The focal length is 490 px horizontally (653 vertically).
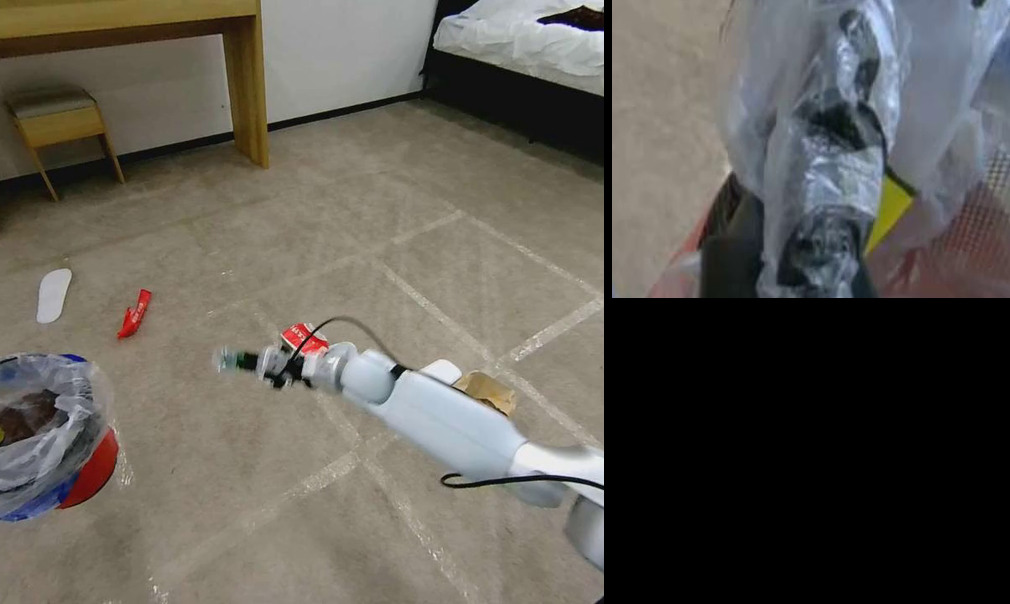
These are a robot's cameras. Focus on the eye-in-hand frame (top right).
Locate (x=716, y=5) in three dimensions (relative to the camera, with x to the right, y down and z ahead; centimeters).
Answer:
(-13.1, -14.8, 69.6)

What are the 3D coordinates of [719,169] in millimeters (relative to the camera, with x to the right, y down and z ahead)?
(-109, 18, 590)

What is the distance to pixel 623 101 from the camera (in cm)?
56.3

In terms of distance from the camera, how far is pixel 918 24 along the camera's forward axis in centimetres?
12.0

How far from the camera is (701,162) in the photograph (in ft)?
1.92

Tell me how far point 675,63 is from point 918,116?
0.54 metres

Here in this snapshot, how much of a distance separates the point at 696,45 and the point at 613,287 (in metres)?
0.28

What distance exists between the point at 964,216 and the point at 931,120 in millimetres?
77

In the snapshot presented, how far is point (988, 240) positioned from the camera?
200 mm

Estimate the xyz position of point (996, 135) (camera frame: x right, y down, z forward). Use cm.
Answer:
(6.5, -0.3, 19.1)

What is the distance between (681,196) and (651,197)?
0.04m

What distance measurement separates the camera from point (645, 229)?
0.51 meters

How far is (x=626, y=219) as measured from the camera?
0.51m

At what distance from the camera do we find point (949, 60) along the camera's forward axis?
125mm

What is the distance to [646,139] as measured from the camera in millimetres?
559

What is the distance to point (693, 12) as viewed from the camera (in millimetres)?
672
